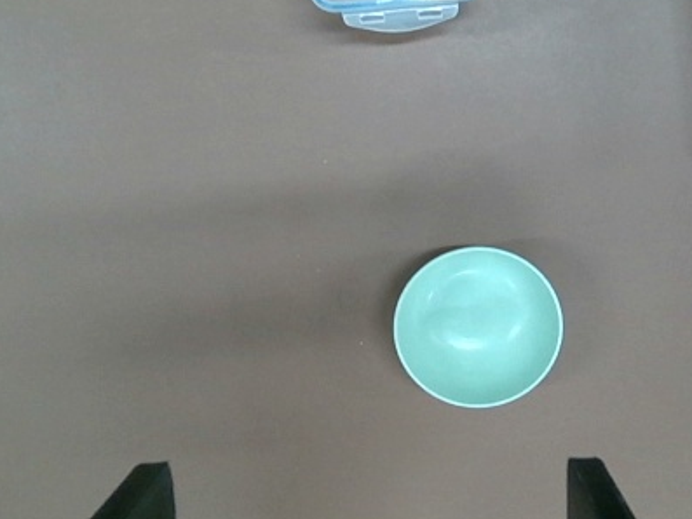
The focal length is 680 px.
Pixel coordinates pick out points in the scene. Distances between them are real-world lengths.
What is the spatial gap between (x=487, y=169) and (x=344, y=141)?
0.123 meters

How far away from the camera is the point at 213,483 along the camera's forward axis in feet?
2.149

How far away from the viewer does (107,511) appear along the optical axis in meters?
0.134

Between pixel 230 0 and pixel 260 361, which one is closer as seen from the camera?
pixel 230 0

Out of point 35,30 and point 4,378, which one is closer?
point 35,30

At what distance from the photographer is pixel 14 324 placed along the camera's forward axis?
0.642m

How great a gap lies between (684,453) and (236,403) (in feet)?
1.352

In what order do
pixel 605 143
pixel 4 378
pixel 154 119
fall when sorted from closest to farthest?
pixel 605 143
pixel 154 119
pixel 4 378

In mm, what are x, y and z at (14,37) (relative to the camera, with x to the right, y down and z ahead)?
(-275, -186, 581)

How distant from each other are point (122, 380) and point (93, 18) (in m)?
0.318

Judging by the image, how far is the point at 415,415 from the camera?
61.7 centimetres

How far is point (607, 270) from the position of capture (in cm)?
56.6

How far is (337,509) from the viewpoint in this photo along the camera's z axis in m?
0.647

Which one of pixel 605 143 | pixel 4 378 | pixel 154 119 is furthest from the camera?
pixel 4 378

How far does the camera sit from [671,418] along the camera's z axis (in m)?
0.589

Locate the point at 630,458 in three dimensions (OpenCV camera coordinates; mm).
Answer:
(260, 183, 602)

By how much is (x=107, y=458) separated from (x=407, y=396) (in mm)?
288

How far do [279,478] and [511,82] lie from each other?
41.4 cm

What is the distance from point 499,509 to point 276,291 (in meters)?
0.290

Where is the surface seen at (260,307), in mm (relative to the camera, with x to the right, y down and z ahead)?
(-74, 42, 611)

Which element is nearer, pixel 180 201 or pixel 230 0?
pixel 230 0

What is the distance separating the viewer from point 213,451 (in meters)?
0.648

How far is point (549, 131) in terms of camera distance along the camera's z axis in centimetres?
54.5
